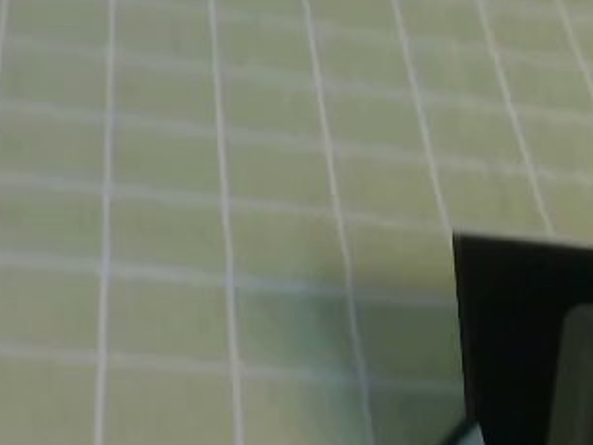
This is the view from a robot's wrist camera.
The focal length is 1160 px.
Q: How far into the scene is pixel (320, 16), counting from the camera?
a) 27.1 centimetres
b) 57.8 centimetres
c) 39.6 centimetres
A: b
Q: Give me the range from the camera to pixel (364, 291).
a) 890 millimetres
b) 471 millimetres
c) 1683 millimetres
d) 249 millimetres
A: b
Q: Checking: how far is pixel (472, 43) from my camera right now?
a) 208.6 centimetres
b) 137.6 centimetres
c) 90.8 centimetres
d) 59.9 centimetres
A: d
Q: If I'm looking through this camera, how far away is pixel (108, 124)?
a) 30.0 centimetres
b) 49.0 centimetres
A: b
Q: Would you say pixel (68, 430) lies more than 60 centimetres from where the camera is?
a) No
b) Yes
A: a
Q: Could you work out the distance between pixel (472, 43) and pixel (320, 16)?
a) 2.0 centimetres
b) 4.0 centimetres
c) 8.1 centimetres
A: c
